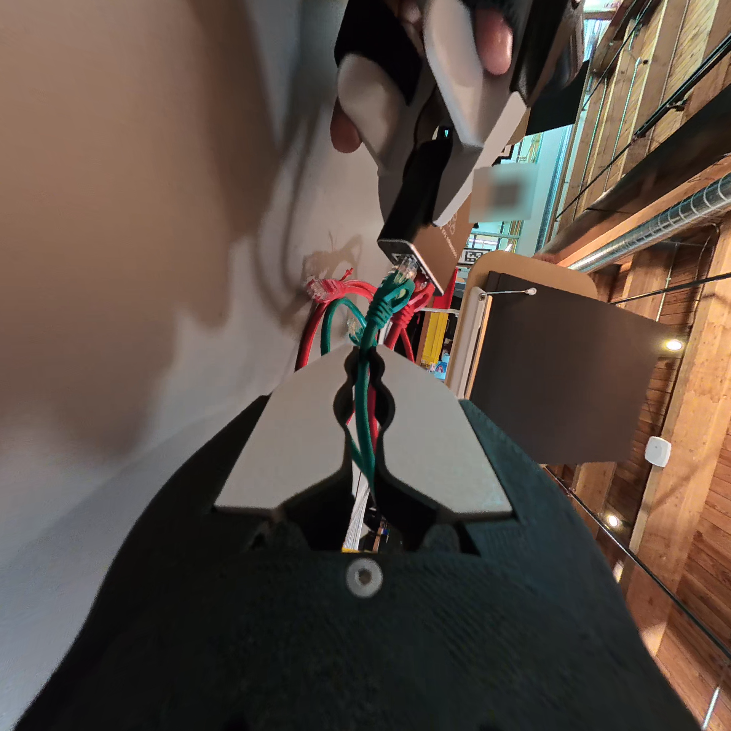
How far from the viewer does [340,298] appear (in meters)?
0.23

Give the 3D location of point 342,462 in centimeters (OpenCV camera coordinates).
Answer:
(-0.6, 2.4, 7.5)

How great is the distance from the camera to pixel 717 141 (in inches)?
96.24

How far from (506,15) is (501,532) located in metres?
0.17

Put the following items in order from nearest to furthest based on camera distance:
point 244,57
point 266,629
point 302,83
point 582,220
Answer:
point 266,629 → point 244,57 → point 302,83 → point 582,220

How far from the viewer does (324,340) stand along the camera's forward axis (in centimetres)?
21.0

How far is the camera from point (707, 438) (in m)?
2.72

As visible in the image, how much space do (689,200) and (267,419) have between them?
3.93 meters

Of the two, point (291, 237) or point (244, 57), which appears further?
point (291, 237)

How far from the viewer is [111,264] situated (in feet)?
0.26

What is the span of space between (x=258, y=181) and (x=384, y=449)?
121mm

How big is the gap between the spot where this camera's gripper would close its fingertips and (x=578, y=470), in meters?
5.22

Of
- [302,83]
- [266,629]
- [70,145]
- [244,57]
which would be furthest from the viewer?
[302,83]

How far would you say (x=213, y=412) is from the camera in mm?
129

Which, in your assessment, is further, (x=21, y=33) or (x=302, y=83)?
(x=302, y=83)

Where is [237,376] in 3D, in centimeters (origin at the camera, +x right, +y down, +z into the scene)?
(-5.9, 0.5, 14.0)

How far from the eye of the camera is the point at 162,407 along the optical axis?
4.05 inches

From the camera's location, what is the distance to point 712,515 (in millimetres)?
2684

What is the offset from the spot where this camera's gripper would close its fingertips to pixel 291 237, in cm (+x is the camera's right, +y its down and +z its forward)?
(-3.9, -6.1, 1.6)

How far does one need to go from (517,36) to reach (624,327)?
591 millimetres

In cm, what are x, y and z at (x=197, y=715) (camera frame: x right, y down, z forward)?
(-2.0, 4.3, 3.7)

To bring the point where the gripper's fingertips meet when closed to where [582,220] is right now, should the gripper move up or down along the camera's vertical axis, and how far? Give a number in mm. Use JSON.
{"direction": "up", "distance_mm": 1975}

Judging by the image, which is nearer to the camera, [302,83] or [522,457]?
[522,457]

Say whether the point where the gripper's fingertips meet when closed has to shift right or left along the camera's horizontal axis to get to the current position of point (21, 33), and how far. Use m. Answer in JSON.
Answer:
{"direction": "left", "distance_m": 0.062}

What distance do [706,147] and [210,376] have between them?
4143 mm

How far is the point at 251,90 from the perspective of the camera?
0.11 m

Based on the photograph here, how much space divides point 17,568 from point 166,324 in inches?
2.68
